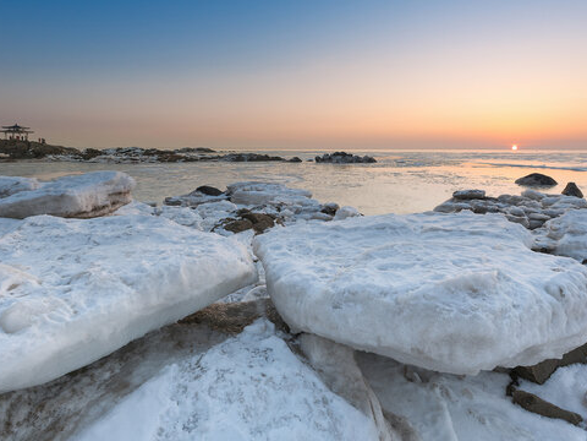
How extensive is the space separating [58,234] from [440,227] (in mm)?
3839

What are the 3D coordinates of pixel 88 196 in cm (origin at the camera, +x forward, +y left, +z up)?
(606, 328, 38)

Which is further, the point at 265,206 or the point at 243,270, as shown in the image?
the point at 265,206

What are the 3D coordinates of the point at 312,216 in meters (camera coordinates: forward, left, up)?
(10.41, -0.53, 0.12)

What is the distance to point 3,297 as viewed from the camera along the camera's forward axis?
2261 millimetres

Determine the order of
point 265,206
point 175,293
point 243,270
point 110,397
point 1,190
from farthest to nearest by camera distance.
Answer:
1. point 265,206
2. point 1,190
3. point 243,270
4. point 175,293
5. point 110,397

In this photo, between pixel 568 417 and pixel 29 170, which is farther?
pixel 29 170

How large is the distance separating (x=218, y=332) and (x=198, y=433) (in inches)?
40.0

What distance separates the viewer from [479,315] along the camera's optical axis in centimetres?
200

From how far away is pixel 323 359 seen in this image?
238cm

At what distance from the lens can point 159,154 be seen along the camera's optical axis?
2139 inches

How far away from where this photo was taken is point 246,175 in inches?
967

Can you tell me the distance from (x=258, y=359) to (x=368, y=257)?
1.18 metres

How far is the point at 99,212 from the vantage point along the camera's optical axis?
21.2 feet

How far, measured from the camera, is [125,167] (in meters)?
31.4

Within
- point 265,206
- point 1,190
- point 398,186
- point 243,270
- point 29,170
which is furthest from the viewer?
point 29,170

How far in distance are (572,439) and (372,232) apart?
7.21 ft

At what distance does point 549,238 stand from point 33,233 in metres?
8.79

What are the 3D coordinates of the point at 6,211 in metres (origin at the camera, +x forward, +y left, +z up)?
(5.37, 4.06, 0.13)

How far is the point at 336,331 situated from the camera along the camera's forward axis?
224 cm

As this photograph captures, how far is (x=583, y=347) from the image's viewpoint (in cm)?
308

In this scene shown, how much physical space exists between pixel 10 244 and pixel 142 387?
7.24ft
